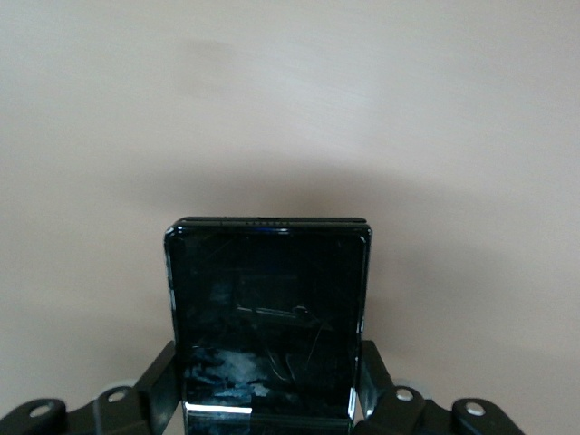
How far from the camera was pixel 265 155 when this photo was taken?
0.626 feet

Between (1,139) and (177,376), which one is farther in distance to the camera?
(1,139)

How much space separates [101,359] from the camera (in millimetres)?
229

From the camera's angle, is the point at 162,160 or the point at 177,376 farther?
the point at 162,160

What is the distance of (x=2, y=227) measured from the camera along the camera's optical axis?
217 mm

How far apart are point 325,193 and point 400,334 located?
0.094 m

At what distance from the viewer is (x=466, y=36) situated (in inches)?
6.57

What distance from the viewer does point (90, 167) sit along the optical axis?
204 mm

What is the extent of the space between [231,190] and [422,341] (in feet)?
0.462

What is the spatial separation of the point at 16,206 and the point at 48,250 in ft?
0.107

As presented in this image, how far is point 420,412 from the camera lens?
0.333 feet

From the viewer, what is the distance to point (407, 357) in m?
0.208

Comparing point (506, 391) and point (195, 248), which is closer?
point (195, 248)

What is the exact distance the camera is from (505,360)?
202mm

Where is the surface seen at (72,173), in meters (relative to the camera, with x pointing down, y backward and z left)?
(-0.028, -0.206, 0.130)

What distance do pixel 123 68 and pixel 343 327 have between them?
0.574ft

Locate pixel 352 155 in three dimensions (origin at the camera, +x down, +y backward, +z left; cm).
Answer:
(-3.5, -18.6, -3.2)
